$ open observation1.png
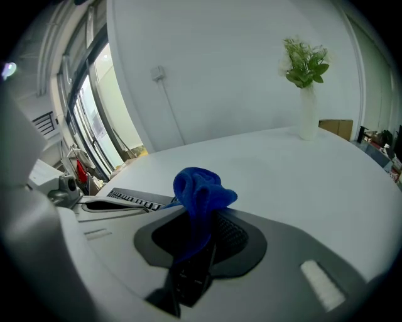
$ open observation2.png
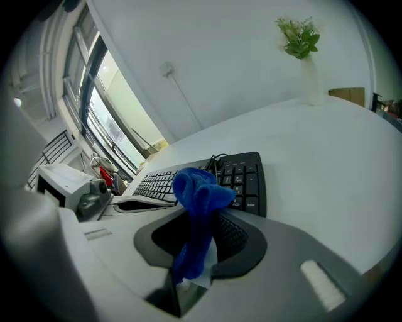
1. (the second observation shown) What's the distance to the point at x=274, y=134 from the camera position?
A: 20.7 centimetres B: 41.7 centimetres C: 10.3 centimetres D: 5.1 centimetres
A
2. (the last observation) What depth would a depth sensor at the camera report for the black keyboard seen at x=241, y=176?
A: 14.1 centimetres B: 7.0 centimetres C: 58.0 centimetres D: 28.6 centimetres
A
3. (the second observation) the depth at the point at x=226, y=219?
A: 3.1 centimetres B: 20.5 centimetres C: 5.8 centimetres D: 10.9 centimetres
C
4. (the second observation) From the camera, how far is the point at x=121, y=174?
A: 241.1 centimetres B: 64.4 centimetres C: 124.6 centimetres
A
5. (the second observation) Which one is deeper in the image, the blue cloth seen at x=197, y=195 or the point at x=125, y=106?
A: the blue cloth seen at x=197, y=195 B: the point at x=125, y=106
B
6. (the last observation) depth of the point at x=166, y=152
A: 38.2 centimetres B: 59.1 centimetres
B
